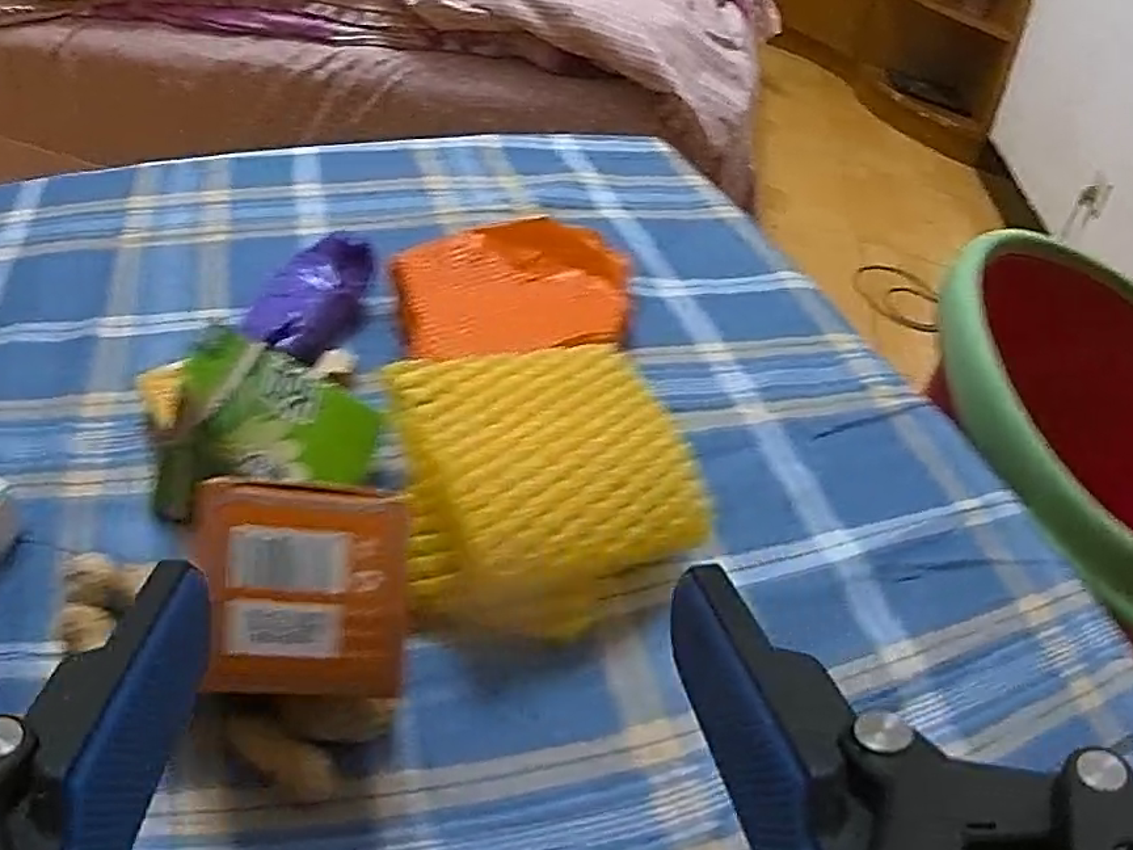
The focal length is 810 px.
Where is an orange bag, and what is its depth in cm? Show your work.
Location: (513, 283)
Edge pixels: (396, 297), (628, 277)
Apparent size = √((628 - 396)² + (297 - 277)²) = 233 px
True size ≈ 9.4 cm
Depth = focal length × true size / apparent size = 810 × 9.4 / 233 = 32.7 cm
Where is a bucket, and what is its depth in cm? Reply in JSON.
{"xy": [1127, 417], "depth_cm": 38.0}
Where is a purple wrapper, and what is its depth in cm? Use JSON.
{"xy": [314, 283], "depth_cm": 29.8}
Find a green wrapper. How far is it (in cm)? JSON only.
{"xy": [286, 417], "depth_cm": 23.2}
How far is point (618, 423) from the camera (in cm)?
22.9
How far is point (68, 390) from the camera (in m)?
0.274
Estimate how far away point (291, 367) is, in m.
0.239
